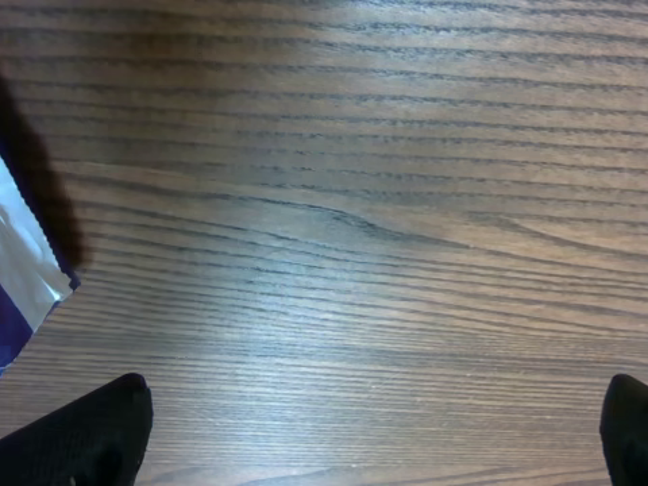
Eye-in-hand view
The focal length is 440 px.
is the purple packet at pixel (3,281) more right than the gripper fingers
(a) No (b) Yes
a

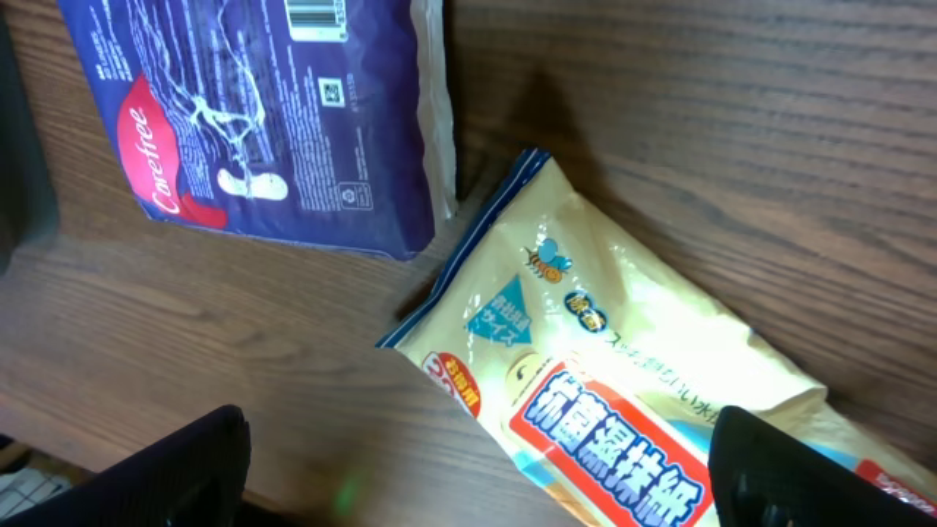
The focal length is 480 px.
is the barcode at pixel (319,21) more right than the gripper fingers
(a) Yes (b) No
b

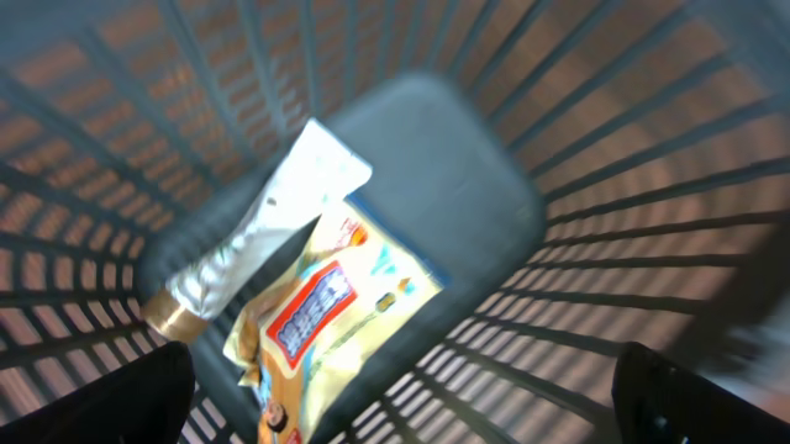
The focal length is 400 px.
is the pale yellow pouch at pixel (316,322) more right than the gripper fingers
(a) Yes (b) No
b

